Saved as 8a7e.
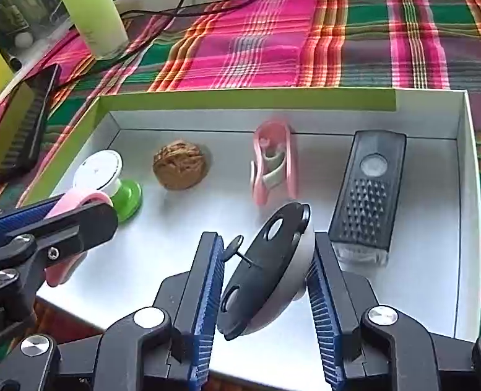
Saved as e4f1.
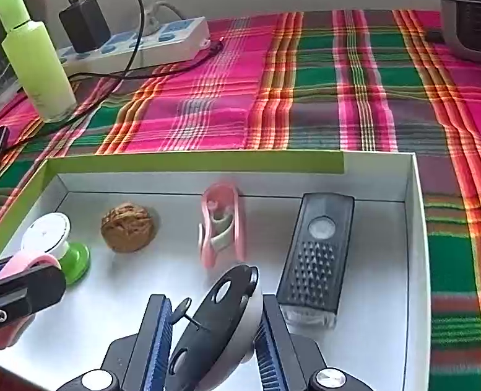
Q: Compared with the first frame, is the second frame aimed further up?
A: yes
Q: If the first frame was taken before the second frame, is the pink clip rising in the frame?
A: no
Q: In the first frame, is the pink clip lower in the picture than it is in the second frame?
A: no
